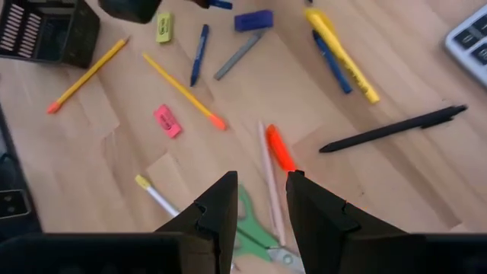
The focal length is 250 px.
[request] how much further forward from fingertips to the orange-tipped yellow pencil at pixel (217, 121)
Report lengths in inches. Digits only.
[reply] 8.1
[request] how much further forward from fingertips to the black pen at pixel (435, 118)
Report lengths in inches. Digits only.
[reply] 5.6
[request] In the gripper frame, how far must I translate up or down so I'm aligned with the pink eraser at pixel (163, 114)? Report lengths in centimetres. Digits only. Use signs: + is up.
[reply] -3.1
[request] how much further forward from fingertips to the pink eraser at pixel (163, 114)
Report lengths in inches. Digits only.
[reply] 9.1
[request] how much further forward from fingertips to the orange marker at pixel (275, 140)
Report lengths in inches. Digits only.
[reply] 6.8
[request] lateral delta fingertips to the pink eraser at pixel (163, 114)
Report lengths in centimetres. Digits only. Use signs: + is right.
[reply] -11.7
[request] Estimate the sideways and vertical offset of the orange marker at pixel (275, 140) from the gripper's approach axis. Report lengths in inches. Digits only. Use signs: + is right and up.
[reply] [1.1, -1.8]
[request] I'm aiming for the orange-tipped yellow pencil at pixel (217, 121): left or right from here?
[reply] left
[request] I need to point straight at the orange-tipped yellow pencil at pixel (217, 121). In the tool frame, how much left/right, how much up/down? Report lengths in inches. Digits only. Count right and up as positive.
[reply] [-1.6, -1.3]
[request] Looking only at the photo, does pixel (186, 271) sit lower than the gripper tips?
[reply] yes
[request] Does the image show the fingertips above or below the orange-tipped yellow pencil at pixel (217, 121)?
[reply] below
